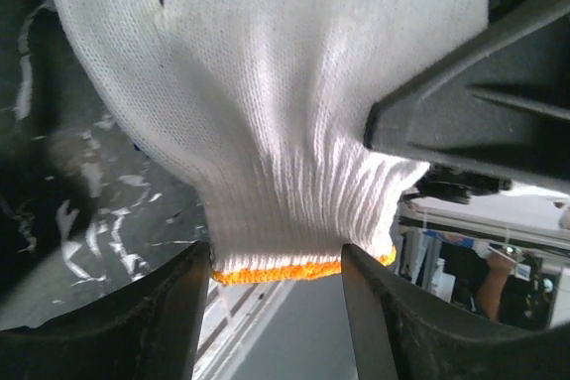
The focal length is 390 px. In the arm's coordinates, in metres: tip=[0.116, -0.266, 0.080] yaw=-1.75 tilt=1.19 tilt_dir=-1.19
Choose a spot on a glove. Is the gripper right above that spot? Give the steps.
Glove: pixel (246, 81)
Going straight down, the gripper lands at: (275, 250)
Gap right in the image ≈ -0.017 m
Gap up in the image ≈ 0.063 m
Image right, in the arm's axes = (cos(yaw), sin(yaw)) = (cos(-1.75), sin(-1.75)) = (-0.178, -0.984)
Image up, in the arm's axes = (-sin(yaw), cos(yaw)) = (0.984, -0.178)
Move = gap right × image right + gap up × image up = -0.017 × (-0.178, -0.984) + 0.063 × (0.984, -0.178) = (0.065, 0.006) m
New position = tip + move = (0.116, -0.266) + (0.065, 0.006) = (0.181, -0.260) m
Distance to move = √(0.065² + 0.006²) = 0.065 m
Lined up (within 0.02 m)? 0.065 ≥ 0.02, so no
